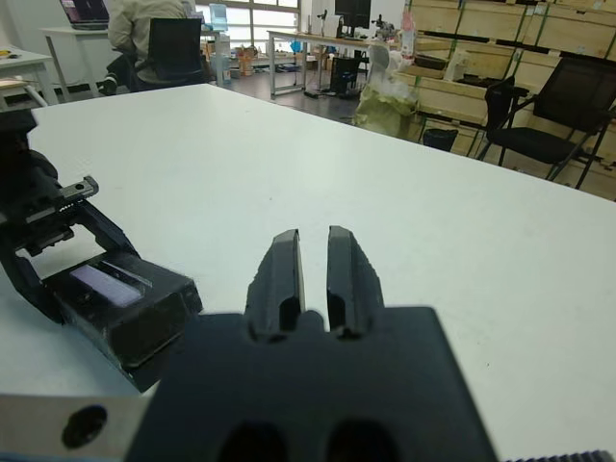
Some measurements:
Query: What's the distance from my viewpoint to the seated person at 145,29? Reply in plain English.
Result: Along the camera's viewing axis, the seated person at 145,29 is 164.1 centimeters out.
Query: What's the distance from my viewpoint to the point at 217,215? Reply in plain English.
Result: Along the camera's viewing axis, the point at 217,215 is 33.5 centimeters out.
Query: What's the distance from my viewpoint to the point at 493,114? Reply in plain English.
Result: Along the camera's viewing axis, the point at 493,114 is 186.1 centimeters out.
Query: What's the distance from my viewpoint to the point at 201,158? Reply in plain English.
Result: Along the camera's viewing axis, the point at 201,158 is 46.3 centimeters out.
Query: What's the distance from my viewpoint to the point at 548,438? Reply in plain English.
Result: Along the camera's viewing axis, the point at 548,438 is 17.0 centimeters out.
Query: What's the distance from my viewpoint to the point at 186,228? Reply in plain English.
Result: Along the camera's viewing axis, the point at 186,228 is 30.8 centimeters out.
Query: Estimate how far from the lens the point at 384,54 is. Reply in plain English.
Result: Looking through the camera, the point at 384,54 is about 218.4 centimeters away.
